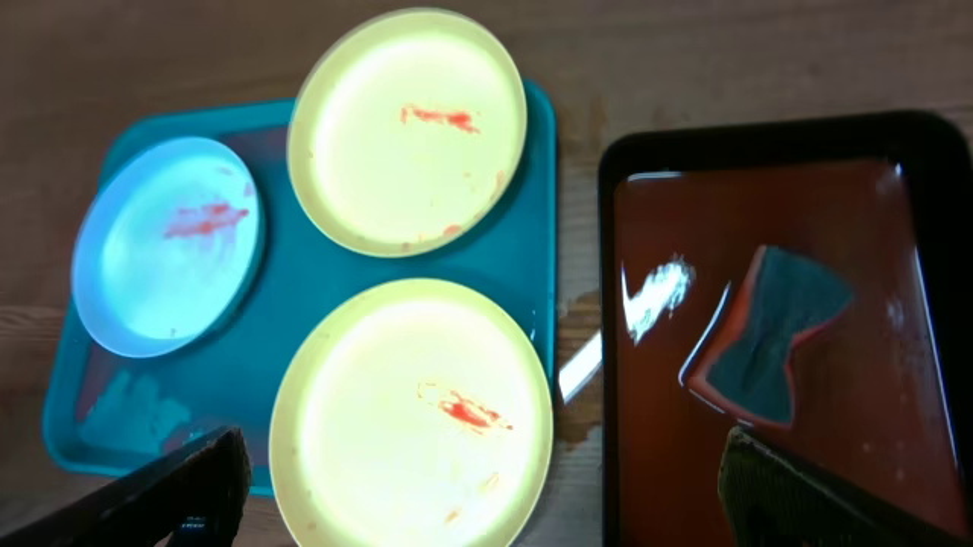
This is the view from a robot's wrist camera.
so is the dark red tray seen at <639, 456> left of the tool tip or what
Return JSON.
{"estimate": false}
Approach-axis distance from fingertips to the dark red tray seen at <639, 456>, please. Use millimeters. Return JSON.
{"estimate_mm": 146}
